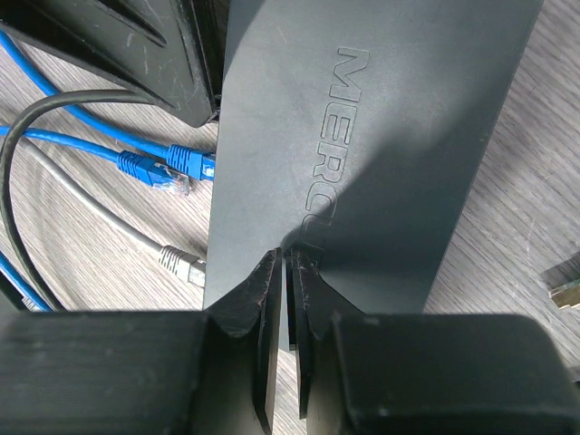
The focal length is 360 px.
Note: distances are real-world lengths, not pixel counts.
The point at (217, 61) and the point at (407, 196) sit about 9.3 centimetres from each other.
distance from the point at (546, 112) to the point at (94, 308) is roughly 29.4 centimetres
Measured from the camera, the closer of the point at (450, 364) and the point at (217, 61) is the point at (450, 364).
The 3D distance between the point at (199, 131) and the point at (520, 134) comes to 14.2 centimetres.
